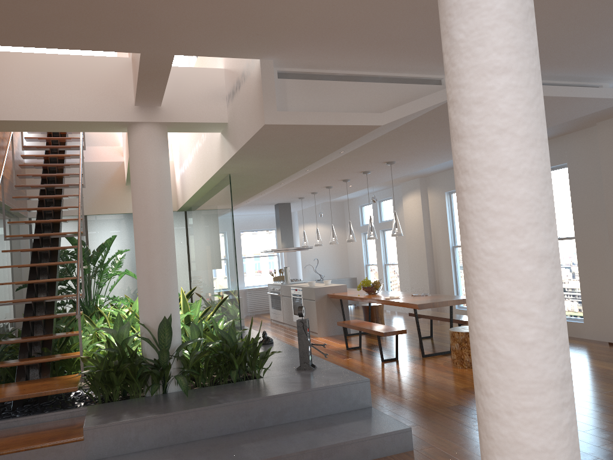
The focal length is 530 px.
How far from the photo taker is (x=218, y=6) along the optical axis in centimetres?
277

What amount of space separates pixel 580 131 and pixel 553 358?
7.22 m

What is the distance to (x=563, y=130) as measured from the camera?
6795 millimetres

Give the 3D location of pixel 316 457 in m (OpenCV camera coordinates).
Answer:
(0.07, 1.45, 3.38)

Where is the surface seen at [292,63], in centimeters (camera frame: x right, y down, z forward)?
(-10, -115, 367)

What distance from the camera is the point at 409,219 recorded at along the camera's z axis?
10681mm

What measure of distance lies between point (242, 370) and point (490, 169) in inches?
165

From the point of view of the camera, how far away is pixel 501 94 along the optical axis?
1.88 ft

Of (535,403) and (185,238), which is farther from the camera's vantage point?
(185,238)

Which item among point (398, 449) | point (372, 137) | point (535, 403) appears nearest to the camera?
point (535, 403)

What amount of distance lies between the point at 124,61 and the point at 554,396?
175 inches

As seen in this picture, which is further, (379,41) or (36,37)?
(379,41)

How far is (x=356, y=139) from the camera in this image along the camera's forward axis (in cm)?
422

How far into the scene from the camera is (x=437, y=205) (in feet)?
32.7

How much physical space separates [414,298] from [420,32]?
4.31 metres

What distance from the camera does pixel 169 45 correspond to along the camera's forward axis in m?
3.20

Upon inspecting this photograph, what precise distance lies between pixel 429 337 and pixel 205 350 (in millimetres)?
4393

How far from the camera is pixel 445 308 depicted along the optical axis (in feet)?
32.6

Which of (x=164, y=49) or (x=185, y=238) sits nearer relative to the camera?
(x=164, y=49)

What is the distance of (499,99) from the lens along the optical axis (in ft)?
1.89

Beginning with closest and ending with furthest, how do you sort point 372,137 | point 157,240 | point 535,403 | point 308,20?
point 535,403
point 308,20
point 157,240
point 372,137

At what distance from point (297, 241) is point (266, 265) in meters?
1.05

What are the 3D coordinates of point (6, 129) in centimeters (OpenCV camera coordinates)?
(-240, -80, 426)
